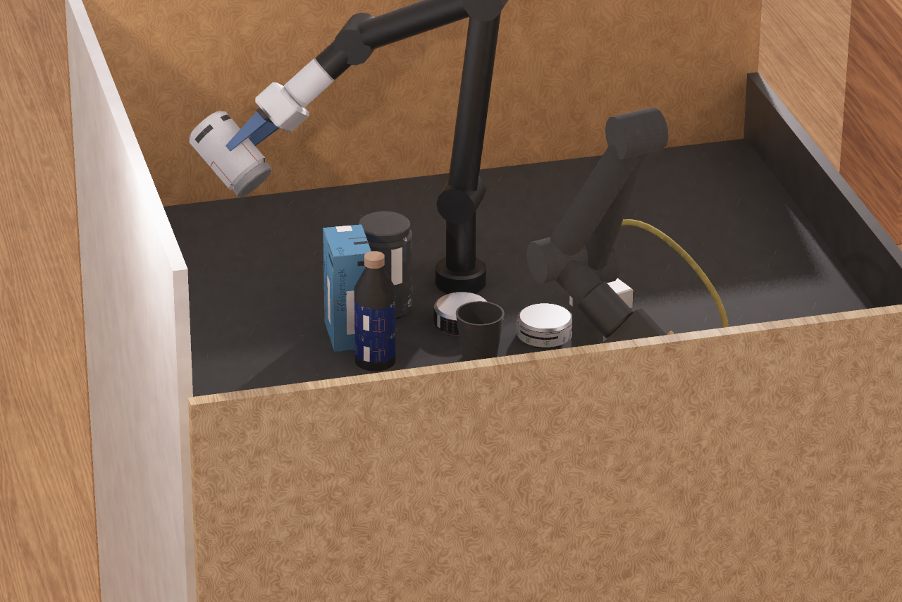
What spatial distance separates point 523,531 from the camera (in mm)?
4457

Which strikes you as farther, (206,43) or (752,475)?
(206,43)

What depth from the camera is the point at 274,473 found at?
14.123ft

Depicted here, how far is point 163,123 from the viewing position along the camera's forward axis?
5178 mm

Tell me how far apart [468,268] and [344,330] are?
0.863ft

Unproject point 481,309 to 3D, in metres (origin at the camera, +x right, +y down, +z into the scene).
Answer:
(0.046, 0.012, 4.811)

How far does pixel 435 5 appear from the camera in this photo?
15.779 feet

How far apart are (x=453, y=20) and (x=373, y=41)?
0.576ft

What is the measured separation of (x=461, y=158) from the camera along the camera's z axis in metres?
4.876

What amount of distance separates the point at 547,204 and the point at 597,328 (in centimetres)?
55.7

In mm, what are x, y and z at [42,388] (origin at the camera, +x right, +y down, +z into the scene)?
(-820, 175, 6436)

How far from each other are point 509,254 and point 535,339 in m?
0.299

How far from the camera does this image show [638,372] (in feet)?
14.363

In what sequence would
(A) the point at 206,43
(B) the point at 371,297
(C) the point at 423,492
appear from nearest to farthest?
(C) the point at 423,492
(B) the point at 371,297
(A) the point at 206,43

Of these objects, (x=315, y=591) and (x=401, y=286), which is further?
(x=401, y=286)

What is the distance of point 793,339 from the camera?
173.92 inches

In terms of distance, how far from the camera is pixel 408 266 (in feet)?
16.021
